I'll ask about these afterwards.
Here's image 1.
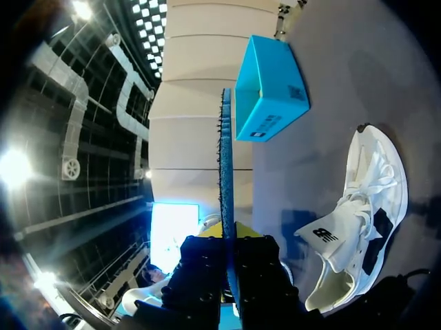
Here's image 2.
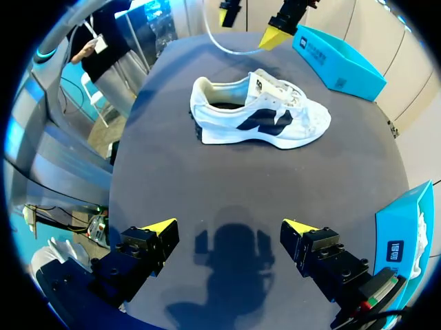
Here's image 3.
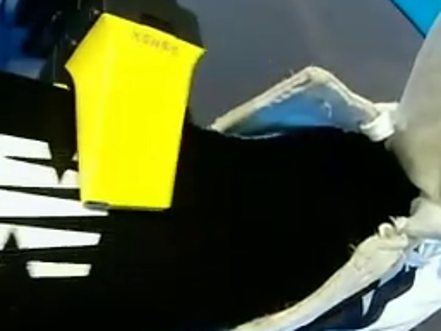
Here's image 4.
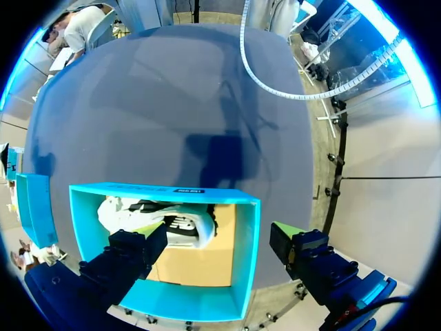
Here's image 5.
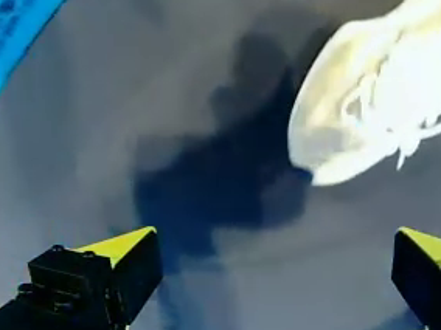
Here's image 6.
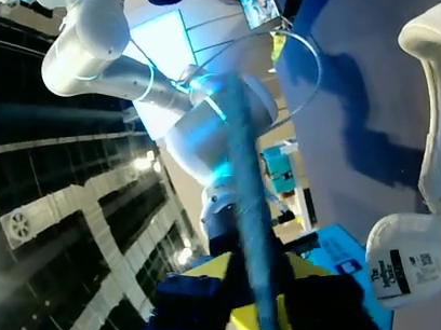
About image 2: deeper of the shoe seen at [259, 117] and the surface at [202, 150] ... The surface at [202, 150].
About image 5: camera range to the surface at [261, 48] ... 299 millimeters.
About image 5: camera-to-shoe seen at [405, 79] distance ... 201 millimeters.
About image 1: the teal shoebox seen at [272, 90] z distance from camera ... 305 millimeters.
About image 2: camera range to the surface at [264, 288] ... 188 millimeters.
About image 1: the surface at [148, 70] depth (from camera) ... 4149 millimeters.
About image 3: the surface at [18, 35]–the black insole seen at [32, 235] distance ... 330 millimeters.
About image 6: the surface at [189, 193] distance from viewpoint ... 2593 millimeters.
